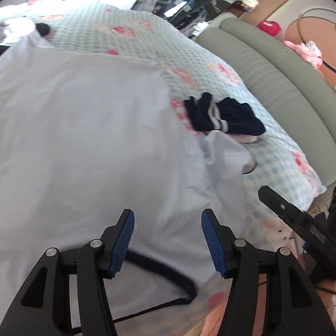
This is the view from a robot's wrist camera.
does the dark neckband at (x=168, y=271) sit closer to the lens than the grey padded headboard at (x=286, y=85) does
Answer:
yes
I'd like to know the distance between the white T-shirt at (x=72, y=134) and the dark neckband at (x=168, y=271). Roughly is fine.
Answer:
It comes to 174mm.
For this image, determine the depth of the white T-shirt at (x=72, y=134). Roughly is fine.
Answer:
Around 151mm.
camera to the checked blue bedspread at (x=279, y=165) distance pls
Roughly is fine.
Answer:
Estimated at 332mm.
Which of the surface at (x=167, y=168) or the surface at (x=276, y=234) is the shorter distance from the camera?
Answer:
the surface at (x=167, y=168)
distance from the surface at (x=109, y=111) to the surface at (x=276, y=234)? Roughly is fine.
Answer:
Somewhere around 368mm.
